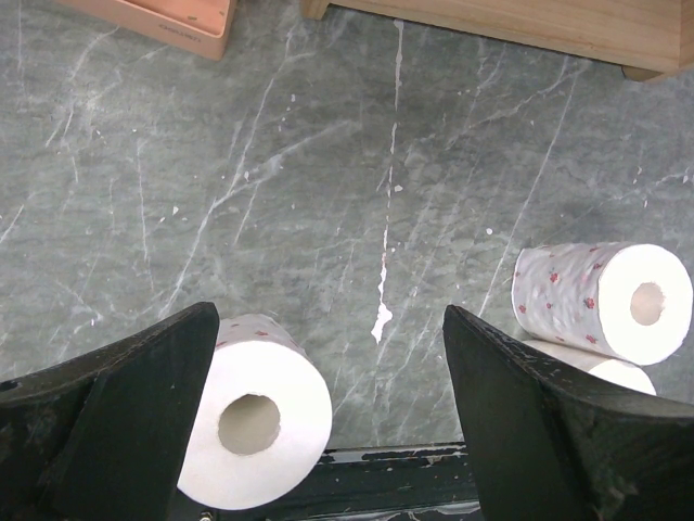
Left or right: where is the bare white roll near (622, 373) relative to the jaws? Answer: Right
Estimate how much forward motion is left before the fingertips draw level with the bare white roll near (622, 373). Round it. Spell it out. Answer: Nine centimetres
